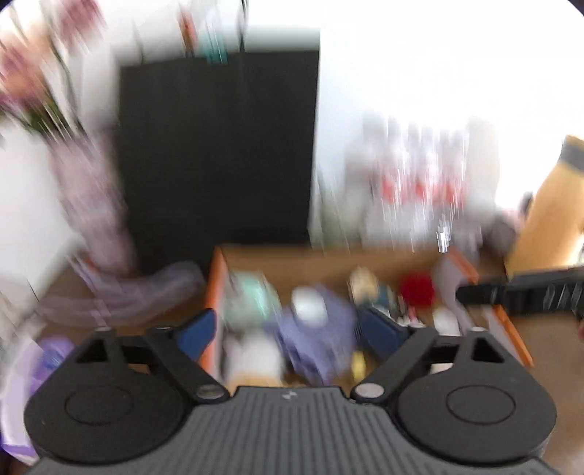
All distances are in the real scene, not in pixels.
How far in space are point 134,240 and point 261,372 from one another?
26.2 cm

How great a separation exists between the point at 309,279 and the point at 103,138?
0.350 m

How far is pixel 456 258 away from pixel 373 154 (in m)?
0.207

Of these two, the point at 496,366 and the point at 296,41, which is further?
the point at 296,41

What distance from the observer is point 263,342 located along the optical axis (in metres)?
0.259

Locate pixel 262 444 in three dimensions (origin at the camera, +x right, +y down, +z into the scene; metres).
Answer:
(-0.006, 0.038, 0.042)

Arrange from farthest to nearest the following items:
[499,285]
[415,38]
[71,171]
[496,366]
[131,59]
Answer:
[415,38], [71,171], [131,59], [499,285], [496,366]

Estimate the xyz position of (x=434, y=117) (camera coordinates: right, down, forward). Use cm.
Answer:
(24.3, -21.6, 38.2)

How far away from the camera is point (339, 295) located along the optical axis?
36.9 centimetres

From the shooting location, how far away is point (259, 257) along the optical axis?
1.125 ft

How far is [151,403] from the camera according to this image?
0.049 meters

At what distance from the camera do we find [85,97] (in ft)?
1.021

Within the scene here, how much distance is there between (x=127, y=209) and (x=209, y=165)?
0.447ft

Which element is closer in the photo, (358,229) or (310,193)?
(310,193)

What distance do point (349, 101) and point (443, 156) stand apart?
0.612ft

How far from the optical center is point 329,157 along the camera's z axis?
0.422 meters

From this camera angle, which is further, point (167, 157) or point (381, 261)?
point (381, 261)

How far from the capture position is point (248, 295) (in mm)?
290

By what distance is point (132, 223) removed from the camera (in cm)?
33.3

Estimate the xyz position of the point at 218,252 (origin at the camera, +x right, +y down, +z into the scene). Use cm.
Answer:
(-9.4, 1.0, 34.1)

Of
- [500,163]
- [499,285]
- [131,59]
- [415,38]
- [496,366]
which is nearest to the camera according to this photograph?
[496,366]

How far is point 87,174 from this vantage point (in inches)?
11.49

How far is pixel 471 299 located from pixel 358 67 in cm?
35.7
